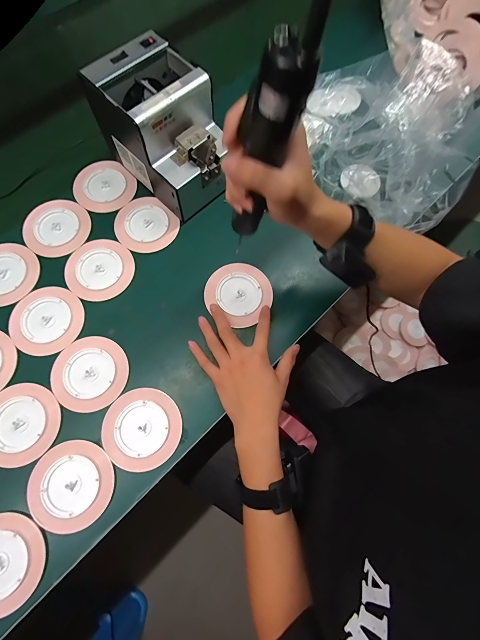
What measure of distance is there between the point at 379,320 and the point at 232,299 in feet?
2.126

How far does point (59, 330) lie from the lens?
43.5 centimetres

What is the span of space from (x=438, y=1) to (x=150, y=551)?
1.780m

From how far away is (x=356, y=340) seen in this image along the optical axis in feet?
2.966

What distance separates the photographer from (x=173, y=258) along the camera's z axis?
1.562 feet

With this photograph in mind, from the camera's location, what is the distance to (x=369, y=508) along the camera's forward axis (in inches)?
10.52

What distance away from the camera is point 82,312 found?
44.7 centimetres

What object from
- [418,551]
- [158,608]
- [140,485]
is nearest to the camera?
[418,551]

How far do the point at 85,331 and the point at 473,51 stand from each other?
88.9 cm

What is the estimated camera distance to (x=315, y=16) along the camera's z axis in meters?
0.174

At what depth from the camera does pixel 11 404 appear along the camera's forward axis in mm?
402

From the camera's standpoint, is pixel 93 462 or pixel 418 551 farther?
pixel 93 462

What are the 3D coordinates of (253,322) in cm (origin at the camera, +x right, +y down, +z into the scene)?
(2.0, 0.4, 45.0)

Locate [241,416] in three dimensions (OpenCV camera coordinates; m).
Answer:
(0.002, 0.122, 0.387)

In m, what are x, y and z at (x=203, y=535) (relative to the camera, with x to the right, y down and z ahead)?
(-0.155, 0.907, 1.284)

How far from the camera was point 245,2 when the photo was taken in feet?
2.769

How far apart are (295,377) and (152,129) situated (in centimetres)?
46.1

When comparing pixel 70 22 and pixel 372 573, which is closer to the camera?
pixel 372 573

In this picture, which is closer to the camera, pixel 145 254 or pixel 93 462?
pixel 93 462

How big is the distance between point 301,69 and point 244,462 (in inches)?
14.94

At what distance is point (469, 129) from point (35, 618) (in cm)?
146.5

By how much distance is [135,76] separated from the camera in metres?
0.417

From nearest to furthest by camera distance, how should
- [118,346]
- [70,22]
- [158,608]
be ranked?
1. [118,346]
2. [70,22]
3. [158,608]
